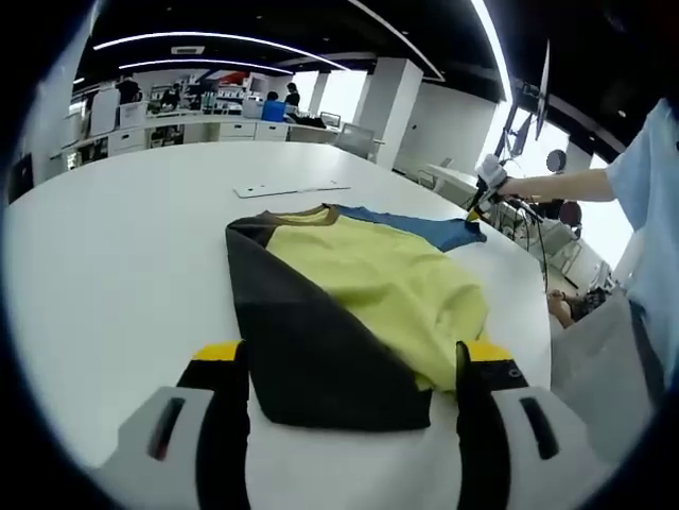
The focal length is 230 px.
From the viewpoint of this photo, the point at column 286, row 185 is 473 mm away.
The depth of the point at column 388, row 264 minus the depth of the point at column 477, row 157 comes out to -3670 mm.
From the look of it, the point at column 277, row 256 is 252 mm from the camera.
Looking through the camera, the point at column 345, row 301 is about 213 mm away.
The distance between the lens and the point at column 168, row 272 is 181 mm.
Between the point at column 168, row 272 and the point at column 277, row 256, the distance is 133 mm.
